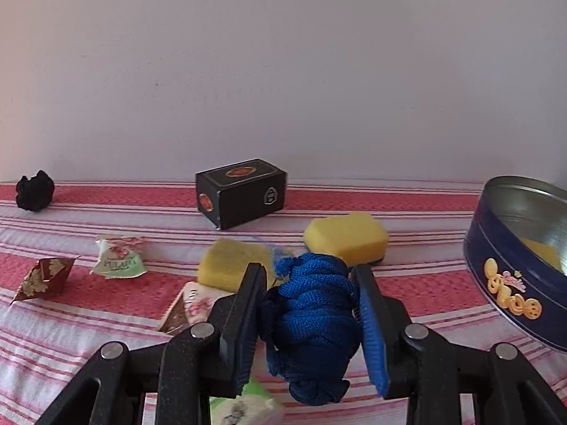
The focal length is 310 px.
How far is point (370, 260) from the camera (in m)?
0.27
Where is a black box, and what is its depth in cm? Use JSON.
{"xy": [243, 191], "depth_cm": 30.8}
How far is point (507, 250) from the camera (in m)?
0.22
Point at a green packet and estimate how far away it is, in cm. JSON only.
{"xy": [243, 416], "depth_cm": 11.9}
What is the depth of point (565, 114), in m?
0.47
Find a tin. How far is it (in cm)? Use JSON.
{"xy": [548, 301], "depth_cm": 17.5}
